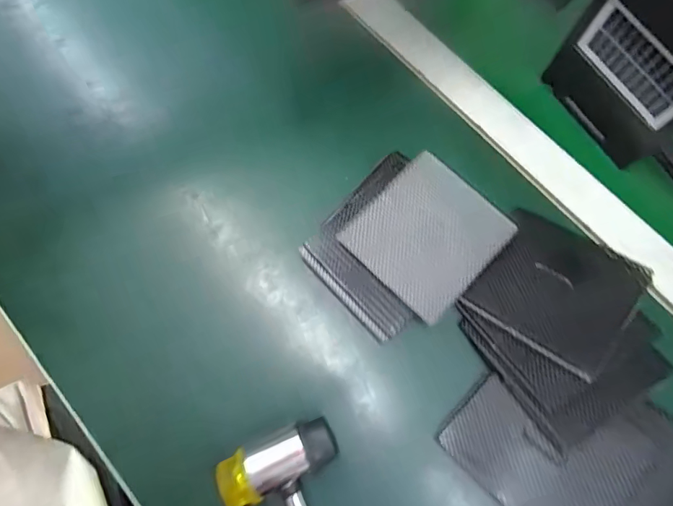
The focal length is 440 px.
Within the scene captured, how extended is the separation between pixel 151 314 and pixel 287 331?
0.470 feet

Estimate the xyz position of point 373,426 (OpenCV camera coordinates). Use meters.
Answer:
(0.035, 0.165, 0.422)

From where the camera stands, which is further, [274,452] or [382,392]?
[382,392]

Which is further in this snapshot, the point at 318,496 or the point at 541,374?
the point at 318,496

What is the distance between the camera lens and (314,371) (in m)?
0.469

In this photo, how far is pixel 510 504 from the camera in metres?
0.304

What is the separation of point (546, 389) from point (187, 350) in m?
0.337

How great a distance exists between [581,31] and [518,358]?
266 millimetres

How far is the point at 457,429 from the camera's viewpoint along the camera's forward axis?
327mm

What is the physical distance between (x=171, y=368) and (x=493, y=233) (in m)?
0.333

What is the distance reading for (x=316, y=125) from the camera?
1.773 feet

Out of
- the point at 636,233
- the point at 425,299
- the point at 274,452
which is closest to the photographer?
the point at 274,452

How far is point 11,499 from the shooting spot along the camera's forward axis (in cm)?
34.2

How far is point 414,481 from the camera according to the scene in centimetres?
37.8

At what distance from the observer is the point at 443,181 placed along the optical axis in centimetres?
35.8

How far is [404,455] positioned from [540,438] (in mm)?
132

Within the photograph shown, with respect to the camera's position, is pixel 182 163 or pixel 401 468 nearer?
pixel 401 468

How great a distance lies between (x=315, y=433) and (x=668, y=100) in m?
0.348

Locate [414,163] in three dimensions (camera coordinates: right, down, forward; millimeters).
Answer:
(64, -73, 363)

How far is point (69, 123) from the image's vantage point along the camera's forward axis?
49.9 cm

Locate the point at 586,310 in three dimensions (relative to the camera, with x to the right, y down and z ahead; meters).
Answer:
(0.181, 0.042, 0.321)

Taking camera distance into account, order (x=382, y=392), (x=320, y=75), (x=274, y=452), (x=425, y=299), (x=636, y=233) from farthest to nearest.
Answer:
(x=320, y=75), (x=382, y=392), (x=636, y=233), (x=425, y=299), (x=274, y=452)

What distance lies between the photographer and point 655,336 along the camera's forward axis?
0.310 metres
